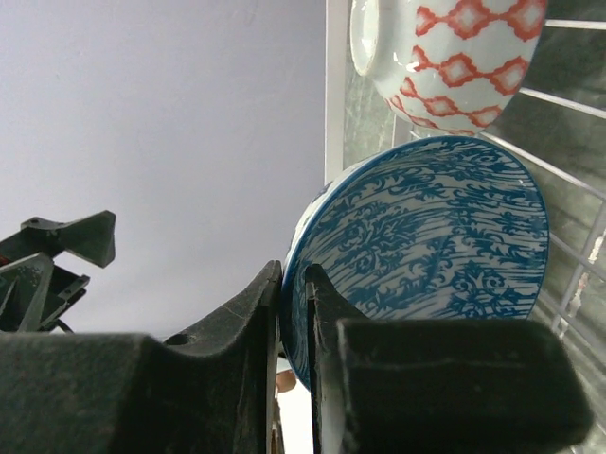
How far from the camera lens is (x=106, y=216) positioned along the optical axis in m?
0.391

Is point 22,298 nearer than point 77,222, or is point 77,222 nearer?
point 22,298

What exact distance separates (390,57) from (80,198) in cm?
67.2

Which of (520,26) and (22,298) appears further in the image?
(22,298)

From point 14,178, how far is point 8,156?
3.9 centimetres

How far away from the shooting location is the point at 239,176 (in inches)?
27.44

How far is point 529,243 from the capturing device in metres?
0.180

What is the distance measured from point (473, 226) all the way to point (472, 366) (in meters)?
0.165

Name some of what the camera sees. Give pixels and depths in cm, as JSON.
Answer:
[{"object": "blue bowl", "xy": [426, 237], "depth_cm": 18.4}]

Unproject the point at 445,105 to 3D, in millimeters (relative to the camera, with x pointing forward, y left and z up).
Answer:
(174, -64, 56)

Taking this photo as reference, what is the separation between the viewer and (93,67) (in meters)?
0.574

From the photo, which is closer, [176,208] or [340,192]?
[340,192]

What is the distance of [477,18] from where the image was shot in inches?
5.75

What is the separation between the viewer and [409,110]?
19.1cm

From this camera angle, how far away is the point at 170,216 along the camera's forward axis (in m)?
0.713

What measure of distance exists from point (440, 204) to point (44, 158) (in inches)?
27.15

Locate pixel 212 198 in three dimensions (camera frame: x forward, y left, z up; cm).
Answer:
(70.9, 18.6, 5.0)

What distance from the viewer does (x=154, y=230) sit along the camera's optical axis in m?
0.722
